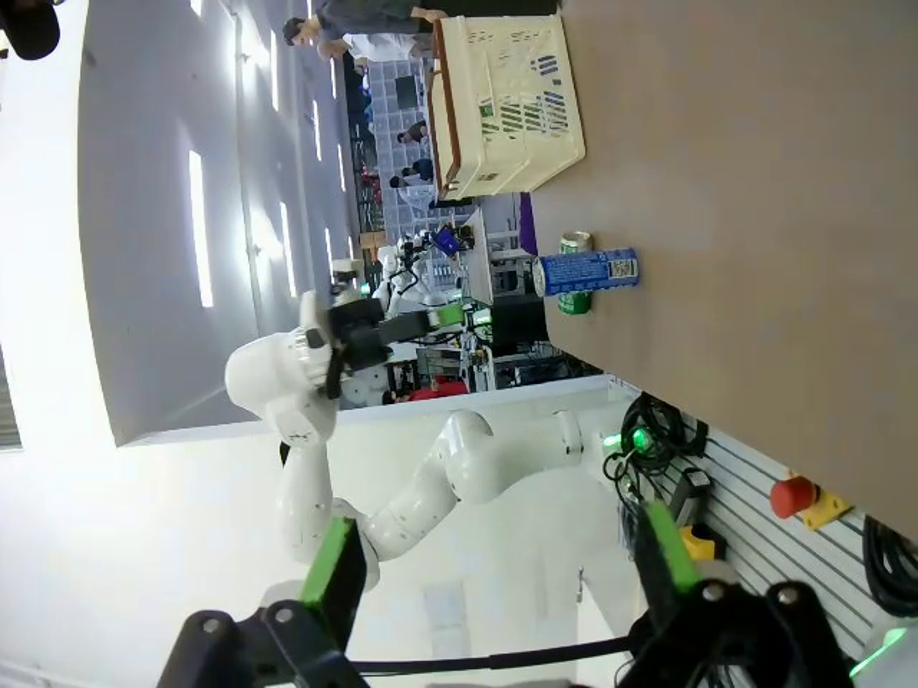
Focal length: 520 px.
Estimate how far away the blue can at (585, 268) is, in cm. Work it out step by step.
Real span ≈ 4.8 cm
Endpoints: (584, 252), (588, 291)
Apparent span = √((588 − 584)² + (291 − 252)²) = 39 px
Depth = focal length × real span ÷ apparent span = 520 × 4.8 ÷ 39 = 64.0 cm
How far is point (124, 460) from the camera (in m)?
1.141
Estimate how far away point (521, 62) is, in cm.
65.1
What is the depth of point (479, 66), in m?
0.647
